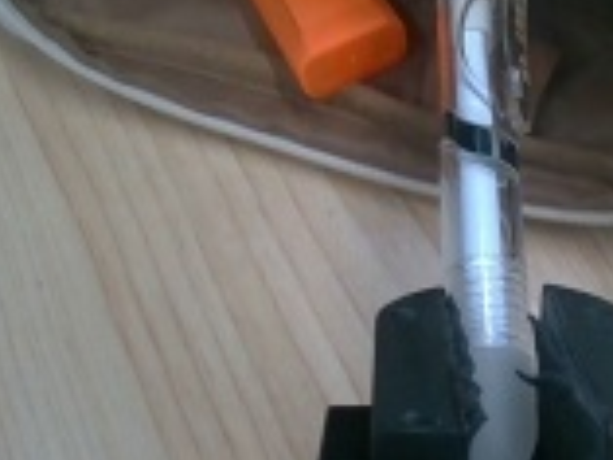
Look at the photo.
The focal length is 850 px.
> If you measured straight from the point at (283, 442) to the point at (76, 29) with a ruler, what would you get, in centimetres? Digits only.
12.0
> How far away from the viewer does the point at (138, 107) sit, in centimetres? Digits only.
20.6
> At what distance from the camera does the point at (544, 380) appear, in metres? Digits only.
0.084
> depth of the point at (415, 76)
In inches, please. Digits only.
7.3
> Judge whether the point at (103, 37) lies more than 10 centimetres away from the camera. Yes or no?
yes
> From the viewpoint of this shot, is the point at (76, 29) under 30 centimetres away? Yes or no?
yes
